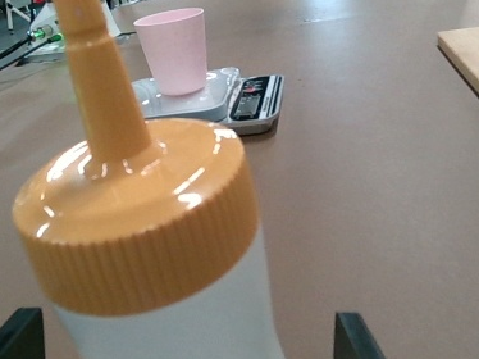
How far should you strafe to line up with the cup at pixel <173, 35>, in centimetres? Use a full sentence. Relative to the jaws, the side-to-side position of the cup at pixel <173, 35> is 4.0 centimetres to the left.
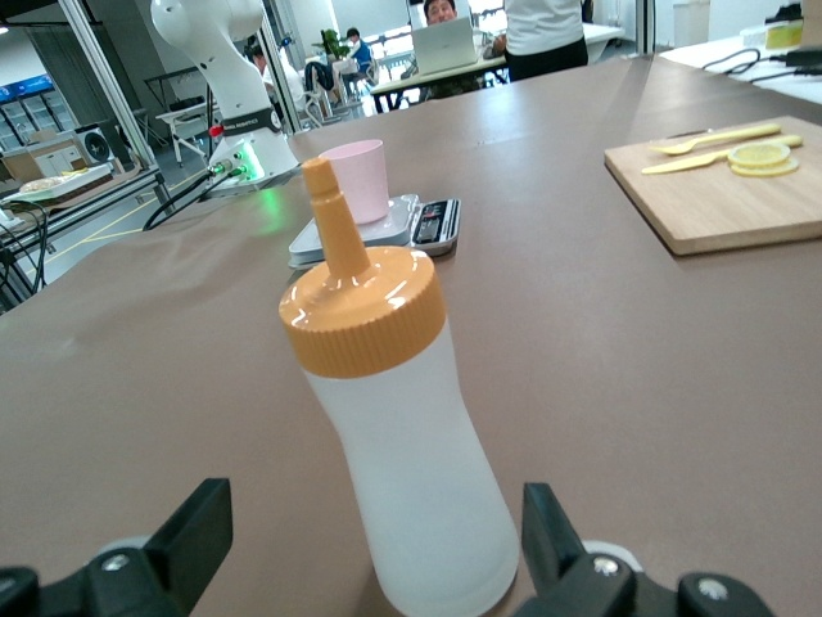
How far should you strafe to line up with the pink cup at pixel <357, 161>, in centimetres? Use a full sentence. Relative to the jaws, the side-to-side position of the pink cup at pixel <357, 161> is 4.8 centimetres to the left.
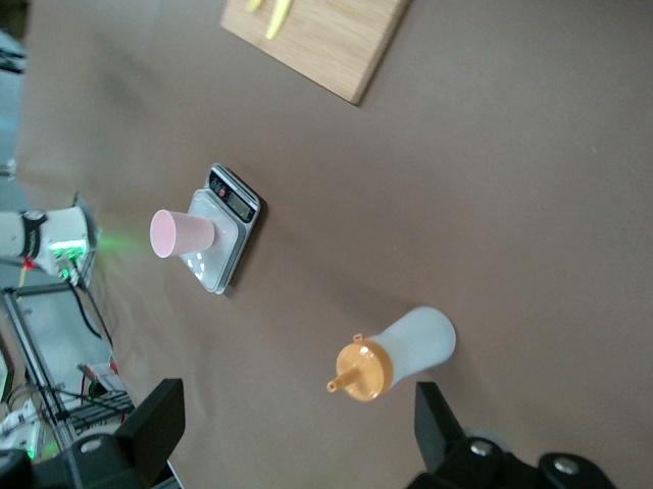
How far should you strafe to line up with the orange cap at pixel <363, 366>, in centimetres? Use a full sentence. Relative to the jaws, the side-to-side position of the orange cap at pixel <363, 366> is 4.4 centimetres to the right.
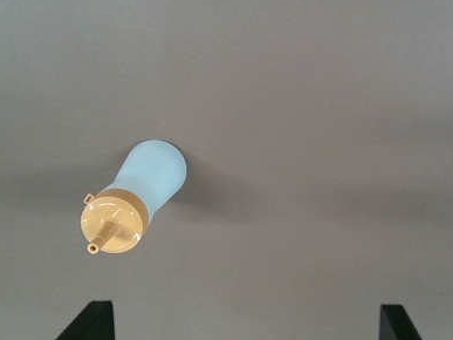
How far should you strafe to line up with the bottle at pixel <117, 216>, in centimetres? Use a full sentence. Relative to the jaws, the side-to-side position of the bottle at pixel <117, 216> is 12.4 centimetres to the left.
